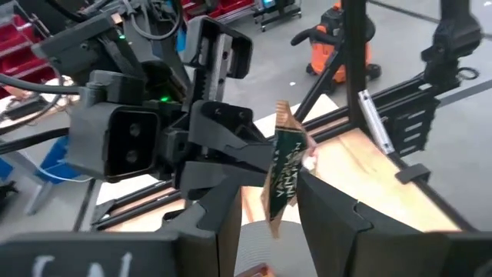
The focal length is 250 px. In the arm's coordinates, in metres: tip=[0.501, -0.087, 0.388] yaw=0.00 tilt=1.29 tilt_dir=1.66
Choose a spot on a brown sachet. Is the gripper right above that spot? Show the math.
Brown sachet: at (290, 143)
Spot straight below the gripper: (278, 203)
Error right in the image ≈ 0.013 m
Error up in the image ≈ 0.016 m
Image right, in the arm's axes = (cos(yaw), sin(yaw)) = (cos(0.00), sin(0.00)) = (1.000, 0.000)
Image up, in the arm's axes = (-sin(yaw), cos(yaw)) = (0.000, 1.000)
Move = error right × image right + error up × image up = 0.013 × (1.000, 0.000) + 0.016 × (0.000, 1.000) = (0.013, 0.016) m
Target = tip + move = (0.501, -0.087) + (0.013, 0.016) = (0.514, -0.071) m
Length of the move = √(0.013² + 0.016²) = 0.021 m
Lined up (within 0.02 m)? 0.021 ≥ 0.02, so no
